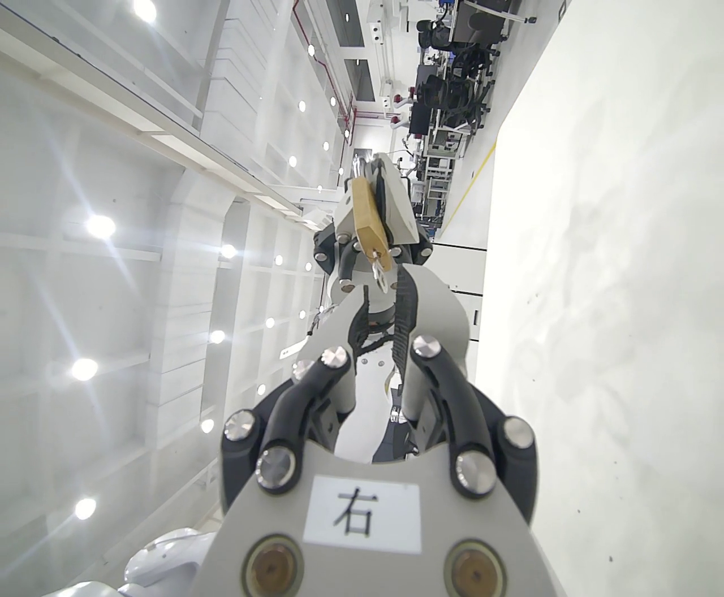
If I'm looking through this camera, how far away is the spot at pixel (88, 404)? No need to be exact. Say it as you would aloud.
Eight feet.
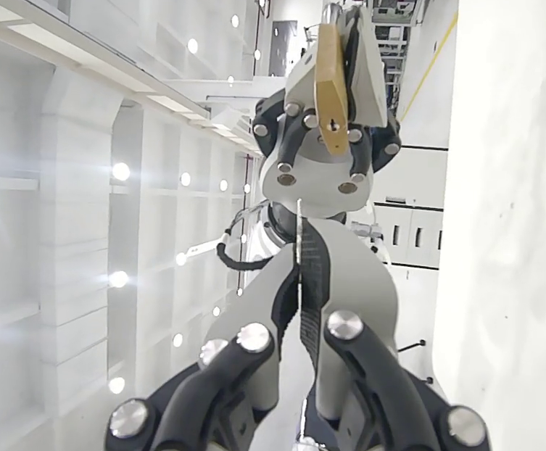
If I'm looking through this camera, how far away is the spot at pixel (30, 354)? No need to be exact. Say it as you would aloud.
Eleven feet.
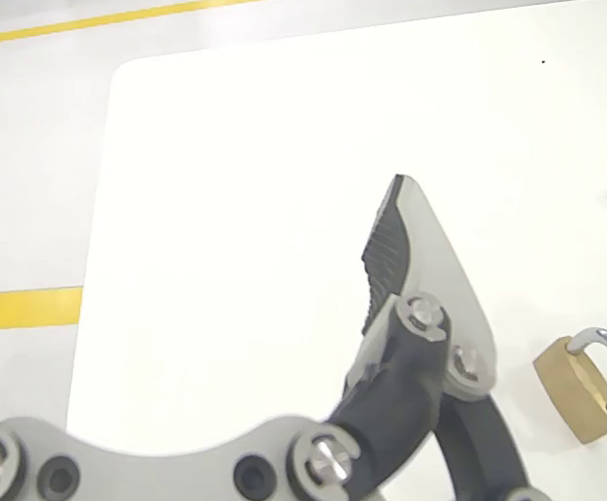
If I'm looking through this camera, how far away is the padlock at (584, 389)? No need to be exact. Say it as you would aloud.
One foot.
